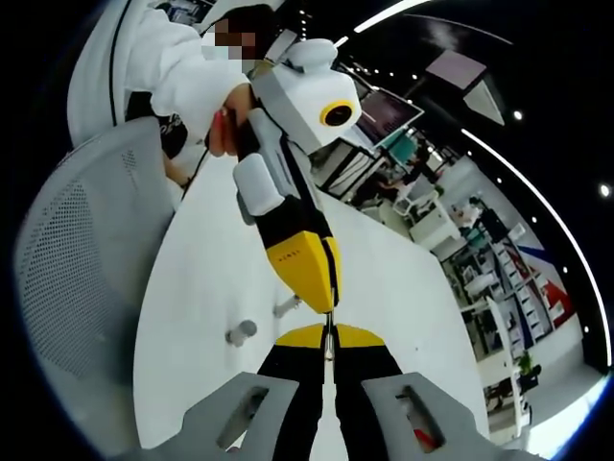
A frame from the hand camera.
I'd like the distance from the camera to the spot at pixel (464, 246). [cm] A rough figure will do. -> 315 cm.
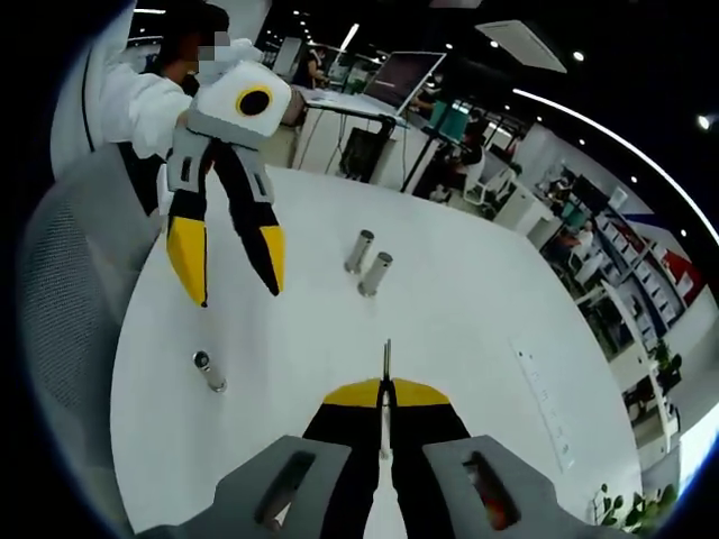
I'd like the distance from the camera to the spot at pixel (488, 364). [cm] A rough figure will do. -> 31 cm.
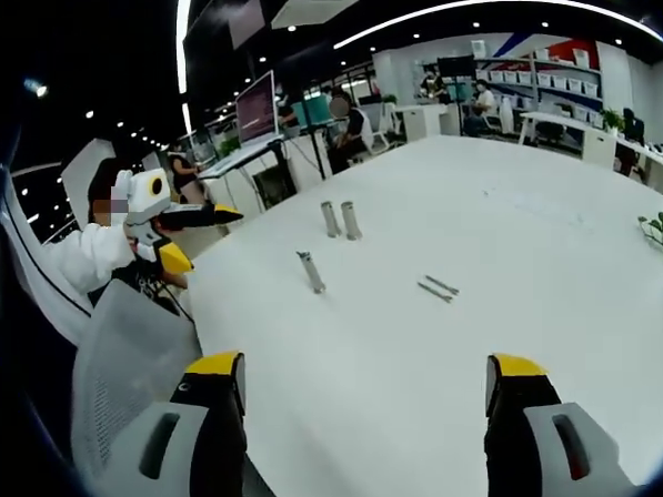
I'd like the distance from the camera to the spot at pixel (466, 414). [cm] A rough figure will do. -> 14 cm.
